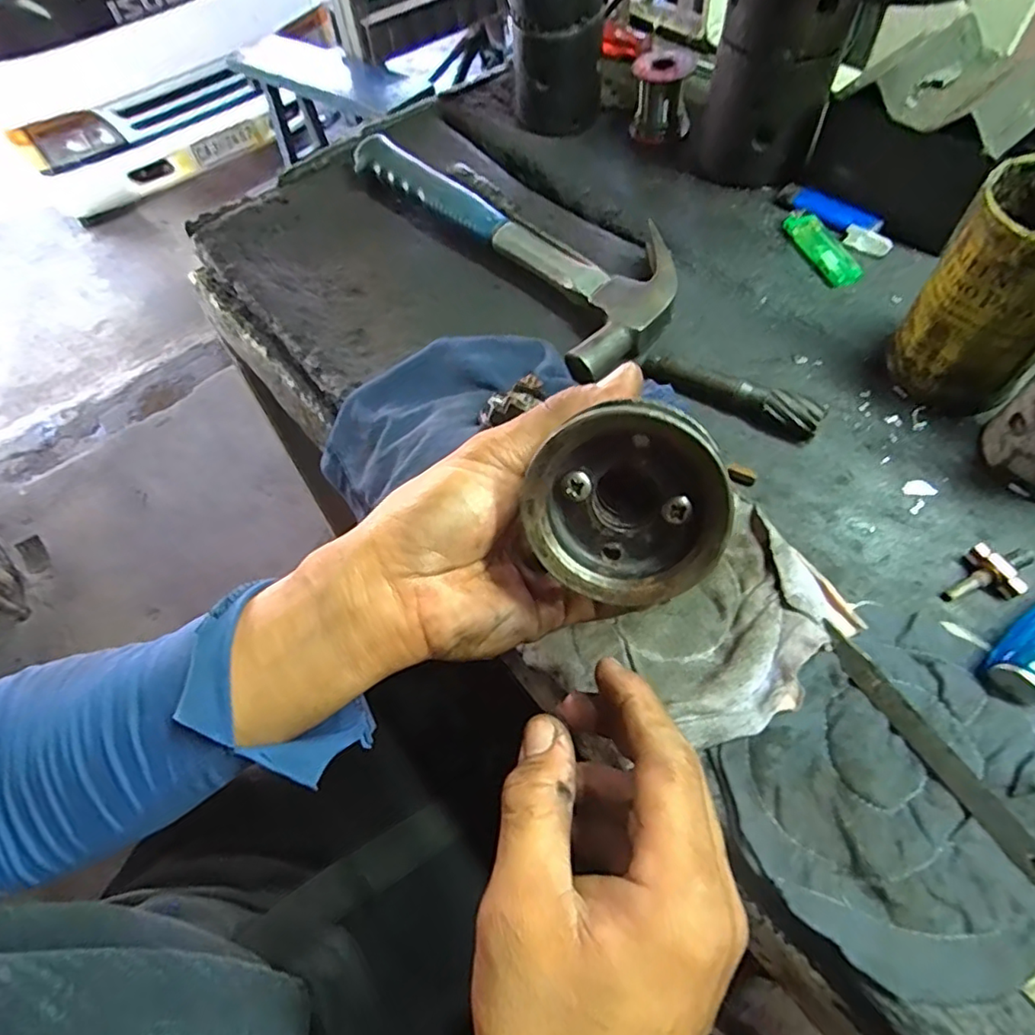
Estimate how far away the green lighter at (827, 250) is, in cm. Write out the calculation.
Opposite edges: (788, 214), (852, 285)
Real span across the view ≈ 7.0 cm
Span in the image = √((852 - 788)² + (285 - 214)²) = 96 px
Focal length ≈ 600 px
Depth = focal length · real span / span in the image = 600 · 7.0 / 96 = 43.8 cm
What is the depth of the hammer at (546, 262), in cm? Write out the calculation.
Opposite edges: (374, 132), (620, 364)
Real span across the view ≈ 27.4 cm
Span in the image = √((620 - 374)² + (364 - 132)²) = 338 px
Depth = focal length · real span / span in the image = 600 · 27.4 / 338 = 48.6 cm
